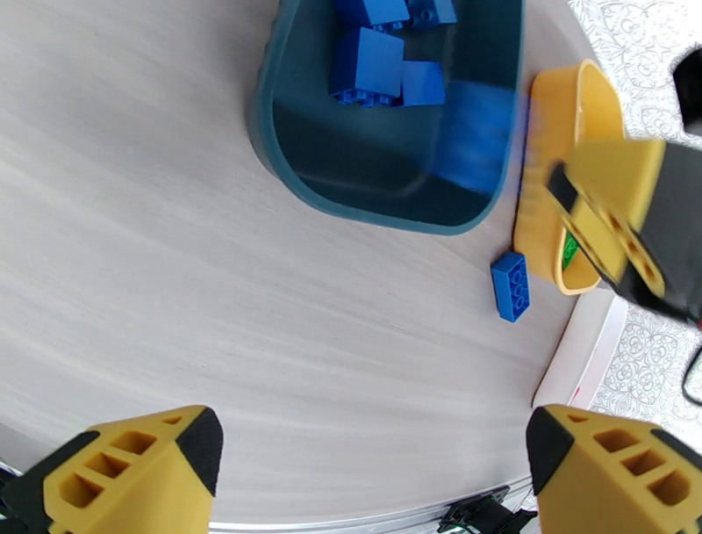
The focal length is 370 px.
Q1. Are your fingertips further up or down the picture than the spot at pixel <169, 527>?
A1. up

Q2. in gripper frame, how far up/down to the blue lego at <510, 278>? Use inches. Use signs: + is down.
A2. 3.4

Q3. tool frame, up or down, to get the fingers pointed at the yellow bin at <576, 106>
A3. up

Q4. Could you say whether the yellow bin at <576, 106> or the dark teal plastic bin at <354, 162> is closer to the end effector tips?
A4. dark teal plastic bin

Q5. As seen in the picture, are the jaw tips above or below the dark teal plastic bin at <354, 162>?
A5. below

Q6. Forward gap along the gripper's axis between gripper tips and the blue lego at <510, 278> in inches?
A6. 9.2

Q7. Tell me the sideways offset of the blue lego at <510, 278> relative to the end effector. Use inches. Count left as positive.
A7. -5.7

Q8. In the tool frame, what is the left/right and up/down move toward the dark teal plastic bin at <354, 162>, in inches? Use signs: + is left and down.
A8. [0.2, -1.3]

